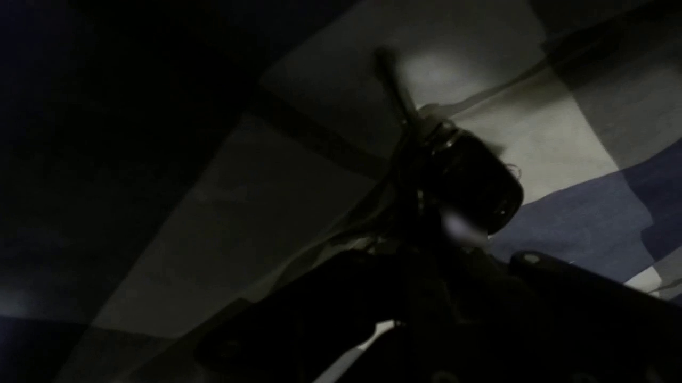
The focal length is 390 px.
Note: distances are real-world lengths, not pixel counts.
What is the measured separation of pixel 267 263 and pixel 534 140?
0.123 m

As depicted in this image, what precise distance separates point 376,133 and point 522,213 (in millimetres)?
101

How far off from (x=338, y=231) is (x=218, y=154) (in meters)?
0.063

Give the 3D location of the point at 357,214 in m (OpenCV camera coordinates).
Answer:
(0.006, 0.009, 0.160)

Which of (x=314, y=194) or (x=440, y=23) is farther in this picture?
(x=314, y=194)

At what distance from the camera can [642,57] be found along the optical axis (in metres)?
0.140

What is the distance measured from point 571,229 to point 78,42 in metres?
0.215

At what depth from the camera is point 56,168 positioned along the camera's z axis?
0.272 feet

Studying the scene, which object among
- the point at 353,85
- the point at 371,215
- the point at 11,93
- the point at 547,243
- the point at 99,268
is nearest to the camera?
the point at 11,93

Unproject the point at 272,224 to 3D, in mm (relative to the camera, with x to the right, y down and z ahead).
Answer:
(-24, 10, 131)

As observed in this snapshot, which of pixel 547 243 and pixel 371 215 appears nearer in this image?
pixel 371 215

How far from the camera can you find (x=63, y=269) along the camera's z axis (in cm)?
9.2

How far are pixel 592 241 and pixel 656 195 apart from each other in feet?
0.119

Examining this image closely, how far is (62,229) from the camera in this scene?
0.290 feet

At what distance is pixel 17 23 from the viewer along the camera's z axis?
0.070m

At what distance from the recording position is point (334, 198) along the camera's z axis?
146mm

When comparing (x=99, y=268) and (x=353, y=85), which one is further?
(x=353, y=85)

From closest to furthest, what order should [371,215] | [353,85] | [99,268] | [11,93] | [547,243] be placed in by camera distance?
[11,93] < [99,268] < [353,85] < [371,215] < [547,243]

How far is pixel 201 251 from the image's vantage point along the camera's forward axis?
0.117 m

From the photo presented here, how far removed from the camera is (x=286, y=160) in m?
0.126

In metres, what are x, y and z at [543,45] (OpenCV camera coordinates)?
(0.070, -0.052, 0.137)

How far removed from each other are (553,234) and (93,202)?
20.2 centimetres

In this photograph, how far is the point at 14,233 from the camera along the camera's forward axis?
3.26 inches
